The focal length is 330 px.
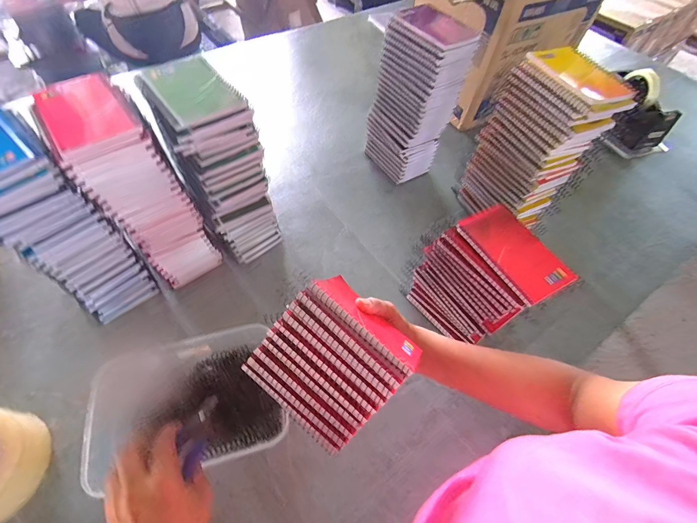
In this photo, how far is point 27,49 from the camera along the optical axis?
1.72 m

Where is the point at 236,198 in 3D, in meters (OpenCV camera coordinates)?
(-0.166, -0.093, 0.492)

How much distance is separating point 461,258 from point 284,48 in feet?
3.65

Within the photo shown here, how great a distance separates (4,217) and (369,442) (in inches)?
19.93

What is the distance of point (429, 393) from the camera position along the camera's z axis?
19.36 inches

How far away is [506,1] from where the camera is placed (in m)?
0.60

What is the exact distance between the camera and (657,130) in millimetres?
793

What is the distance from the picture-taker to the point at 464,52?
525 mm

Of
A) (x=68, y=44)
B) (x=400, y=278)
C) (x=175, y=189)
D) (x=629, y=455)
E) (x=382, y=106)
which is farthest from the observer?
(x=68, y=44)

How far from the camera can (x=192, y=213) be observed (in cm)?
48.2

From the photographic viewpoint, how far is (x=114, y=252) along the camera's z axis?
0.47 m

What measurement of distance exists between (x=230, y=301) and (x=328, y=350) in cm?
30.7

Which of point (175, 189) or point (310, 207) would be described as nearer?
point (175, 189)

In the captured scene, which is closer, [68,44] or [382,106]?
[382,106]

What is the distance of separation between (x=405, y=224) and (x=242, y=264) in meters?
0.32

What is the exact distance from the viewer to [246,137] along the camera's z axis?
434 millimetres

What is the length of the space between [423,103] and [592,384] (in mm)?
474

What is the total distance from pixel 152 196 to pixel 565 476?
19.81 inches

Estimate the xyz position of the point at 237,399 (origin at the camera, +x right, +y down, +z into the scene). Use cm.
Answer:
(-15.4, 19.2, 46.0)

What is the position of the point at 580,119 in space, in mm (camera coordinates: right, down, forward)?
(303, -186, 432)

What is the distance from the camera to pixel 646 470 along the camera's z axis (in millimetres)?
199

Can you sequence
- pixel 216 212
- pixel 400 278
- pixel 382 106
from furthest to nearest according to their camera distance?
pixel 382 106 > pixel 400 278 > pixel 216 212

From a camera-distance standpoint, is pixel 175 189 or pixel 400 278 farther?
pixel 400 278
